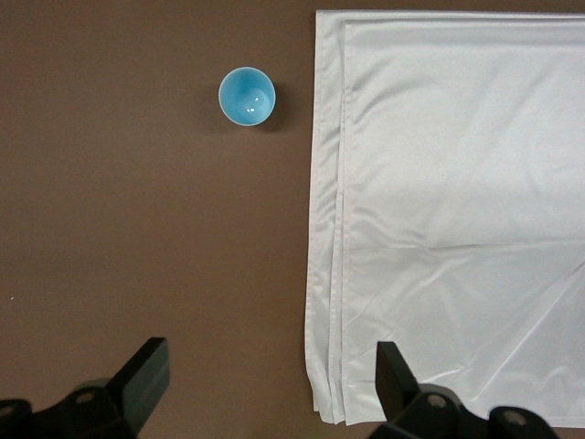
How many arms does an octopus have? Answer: An octopus has eight arms.
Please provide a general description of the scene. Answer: A small light blue cup stands on a plain brown surface, with a folded white cloth lying to its right. Two black gripper fingers are visible along the bottom edge of the image.
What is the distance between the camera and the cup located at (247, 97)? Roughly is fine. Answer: ~54 centimeters
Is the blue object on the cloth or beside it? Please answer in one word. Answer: Beside
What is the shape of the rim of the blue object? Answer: Round
